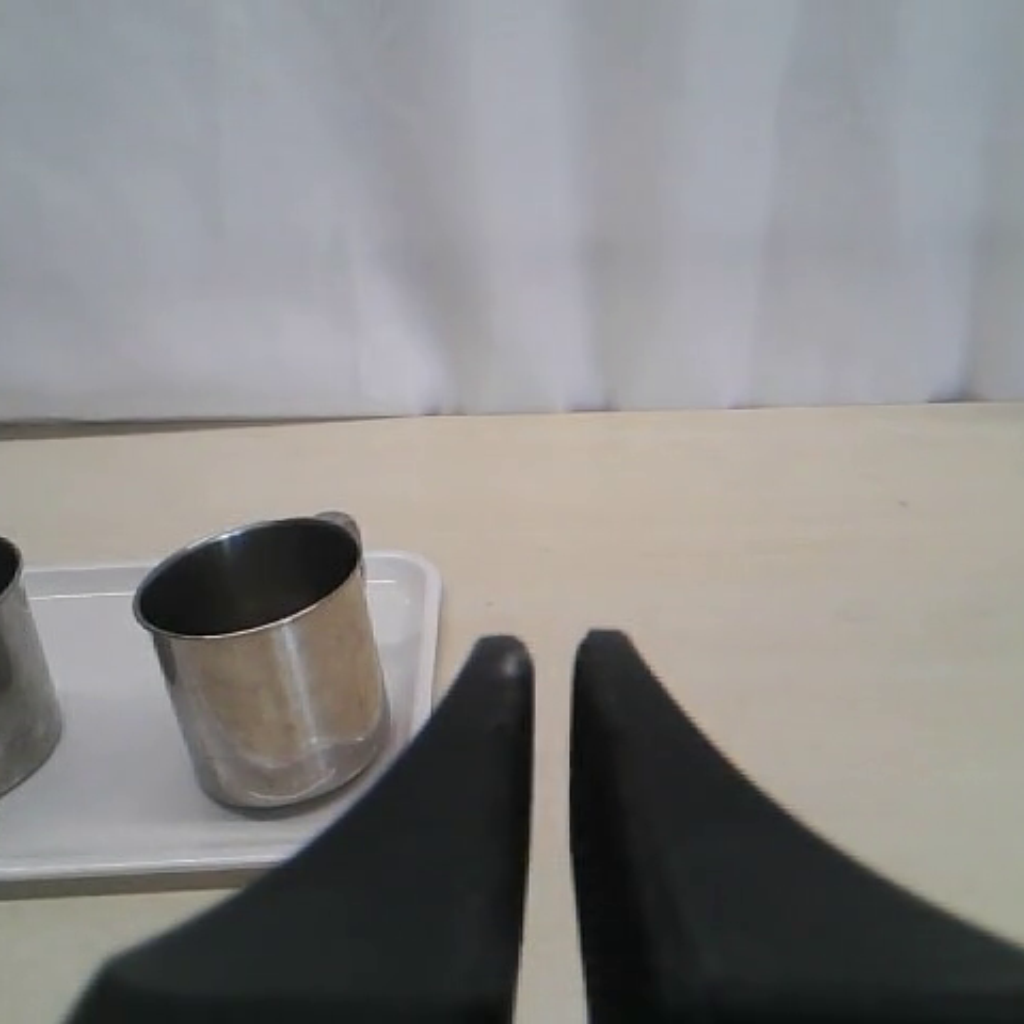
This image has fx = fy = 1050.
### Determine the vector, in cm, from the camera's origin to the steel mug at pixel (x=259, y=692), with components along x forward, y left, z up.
[36.1, 8.8, -7.6]

